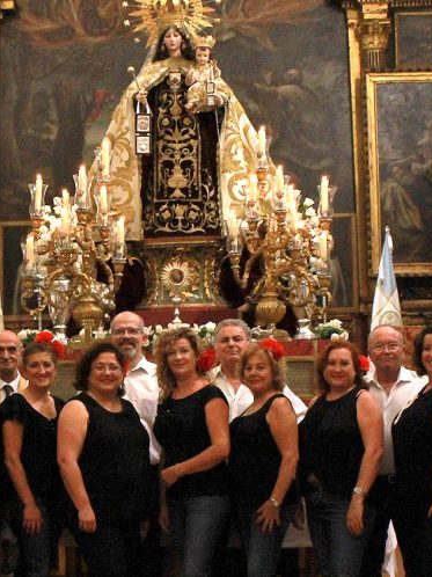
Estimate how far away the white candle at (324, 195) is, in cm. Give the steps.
Edges: (324, 175), (324, 215)
True span ~ 34.4 cm
Span in pixels = 215 - 175 = 40 px
Focal length ~ 1300 px
Distance from the camera = focal length * true span / span in pixels = 1300 * 34.4 / 40 = 1118.0 cm
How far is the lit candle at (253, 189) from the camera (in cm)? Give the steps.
Edges: (253, 174), (253, 201)
True span ~ 23.3 cm
Span in pixels = 201 - 174 = 27 px
Distance from the camera = focal length * true span / span in pixels = 1300 * 23.3 / 27 = 1121.9 cm
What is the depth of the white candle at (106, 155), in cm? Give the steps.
Edges: (105, 136), (105, 180)
True span ~ 41.0 cm
Span in pixels = 180 - 136 = 44 px
Distance from the camera = focal length * true span / span in pixels = 1300 * 41.0 / 44 = 1211.4 cm
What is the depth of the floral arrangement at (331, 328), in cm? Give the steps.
Edges: (314, 332), (347, 331)
True span ~ 29.4 cm
Span in pixels = sqrt((347 - 314)**2 + (332 - 331)**2) = 33 px
Distance from the camera = focal length * true span / span in pixels = 1300 * 29.4 / 33 = 1158.2 cm
